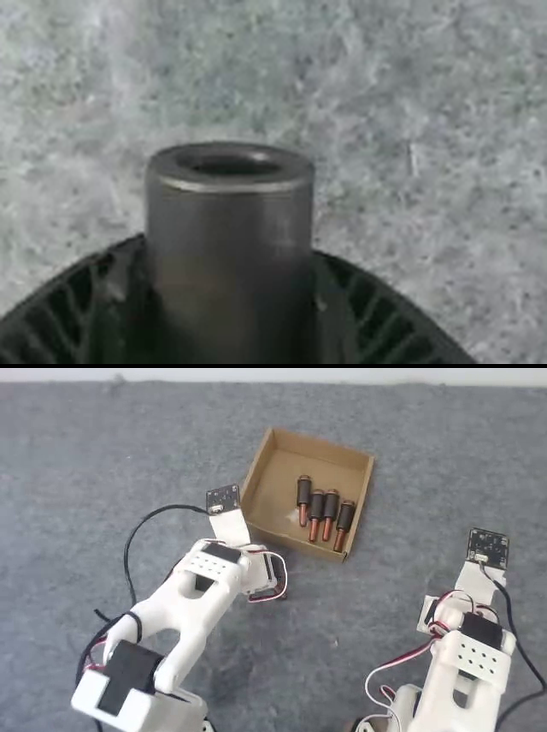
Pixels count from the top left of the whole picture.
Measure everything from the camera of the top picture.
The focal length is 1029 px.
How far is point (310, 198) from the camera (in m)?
0.122
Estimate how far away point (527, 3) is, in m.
0.157
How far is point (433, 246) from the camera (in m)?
0.158
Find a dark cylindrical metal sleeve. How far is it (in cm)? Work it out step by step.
Location: (225, 228)
Opposite edges: (156, 316), (313, 314)
Span in pixels = √((313 - 156)² + (316 - 314)²) = 157 px
Actual span ≈ 1.9 cm
Distance from the camera = focal length · actual span / span in pixels = 1029 · 1.9 / 157 = 12.5 cm
